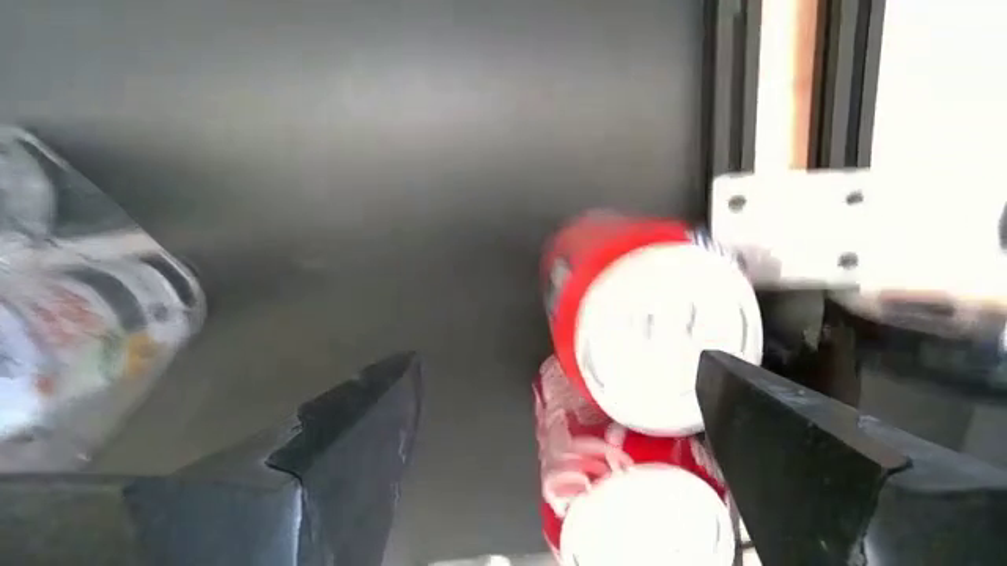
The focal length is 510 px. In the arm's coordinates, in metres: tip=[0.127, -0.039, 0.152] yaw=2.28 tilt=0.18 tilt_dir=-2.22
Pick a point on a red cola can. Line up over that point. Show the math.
Red cola can: at (649, 293)
Going straight down, the gripper lands at: (549, 303)
Gap right in the picture: about 0.031 m
Gap up in the picture: about 0.006 m
Picture right, in the arm's axes = (cos(yaw), sin(yaw)) = (cos(2.28), sin(2.28)) = (-0.651, 0.759)
Picture up, in the arm's axes = (-sin(yaw), cos(yaw)) = (-0.759, -0.651)
Move = gap right * picture right + gap up * picture up = 0.031 * (-0.651, 0.759) + 0.006 * (-0.759, -0.651) = (-0.025, 0.020) m
New position = tip + move = (0.127, -0.039) + (-0.025, 0.020) = (0.102, -0.019) m
Distance to move = sqrt((-0.025)^2 + 0.020^2) = 0.032 m
Already lined up (within 0.02 m)? 0.032 >= 0.02, so no
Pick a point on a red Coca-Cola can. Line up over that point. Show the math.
Red Coca-Cola can: at (634, 492)
Going straight down, the gripper lands at: (549, 303)
Gap right in the picture: about 0.027 m
Gap up in the picture: about -0.056 m
Picture right, in the arm's axes = (cos(yaw), sin(yaw)) = (cos(2.28), sin(2.28)) = (-0.651, 0.759)
Picture up, in the arm's axes = (-sin(yaw), cos(yaw)) = (-0.759, -0.651)
Move = gap right * picture right + gap up * picture up = 0.027 * (-0.651, 0.759) + (-0.056) * (-0.759, -0.651) = (0.025, 0.057) m
New position = tip + move = (0.127, -0.039) + (0.025, 0.057) = (0.152, 0.018) m
Distance to move = sqrt(0.025^2 + 0.057^2) = 0.062 m
Already lined up (within 0.02 m)? 0.062 >= 0.02, so no
